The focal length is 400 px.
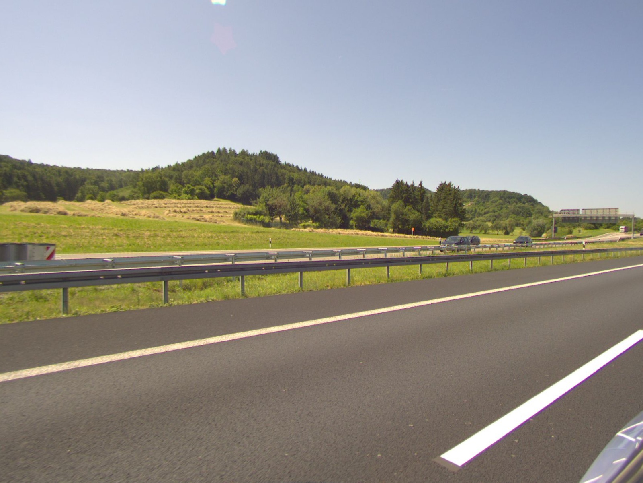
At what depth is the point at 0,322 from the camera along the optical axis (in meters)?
6.74

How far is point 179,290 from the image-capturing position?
462 inches

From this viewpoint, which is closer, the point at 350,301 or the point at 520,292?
the point at 350,301

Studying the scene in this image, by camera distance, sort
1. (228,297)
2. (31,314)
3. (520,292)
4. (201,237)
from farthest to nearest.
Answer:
(201,237) → (520,292) → (228,297) → (31,314)

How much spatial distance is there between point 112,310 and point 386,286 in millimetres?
7425

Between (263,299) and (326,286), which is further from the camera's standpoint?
(326,286)

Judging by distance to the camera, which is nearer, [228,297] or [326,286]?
[228,297]

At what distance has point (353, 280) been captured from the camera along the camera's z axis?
1327 centimetres

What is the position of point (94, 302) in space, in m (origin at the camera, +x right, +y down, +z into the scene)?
(-5.13, 1.33, 8.89)

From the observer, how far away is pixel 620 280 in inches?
566

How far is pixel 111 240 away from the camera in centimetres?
3177

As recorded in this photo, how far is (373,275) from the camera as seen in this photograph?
14.9 m

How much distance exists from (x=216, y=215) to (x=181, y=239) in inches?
1155

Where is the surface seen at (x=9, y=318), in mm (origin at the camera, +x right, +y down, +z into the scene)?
(-5740, 1364, 7190)

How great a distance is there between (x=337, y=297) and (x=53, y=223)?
30595mm

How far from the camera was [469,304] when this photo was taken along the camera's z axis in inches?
350

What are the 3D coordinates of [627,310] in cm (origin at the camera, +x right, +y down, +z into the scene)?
(630, 135, 842)

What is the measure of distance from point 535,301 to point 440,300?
222cm

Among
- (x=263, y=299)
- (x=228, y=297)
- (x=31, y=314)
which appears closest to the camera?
(x=31, y=314)

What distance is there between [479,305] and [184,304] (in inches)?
251

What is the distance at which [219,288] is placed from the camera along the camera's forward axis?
478 inches

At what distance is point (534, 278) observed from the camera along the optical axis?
14.8 meters

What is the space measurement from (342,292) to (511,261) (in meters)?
18.4
